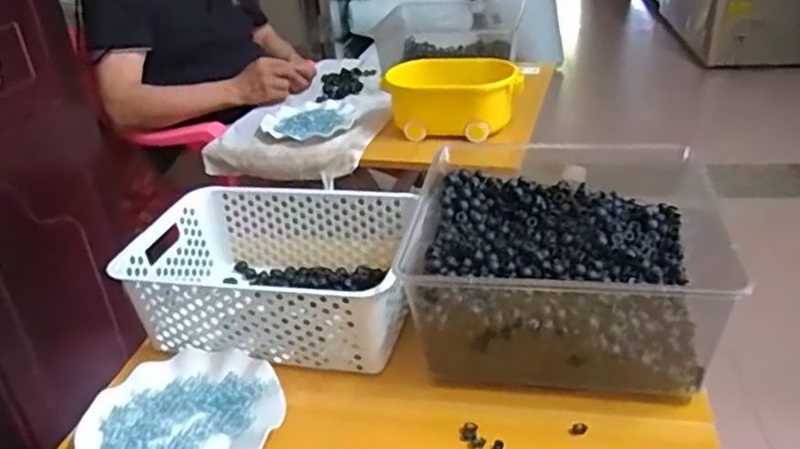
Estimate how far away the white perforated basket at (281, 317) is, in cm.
76.7
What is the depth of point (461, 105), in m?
1.175
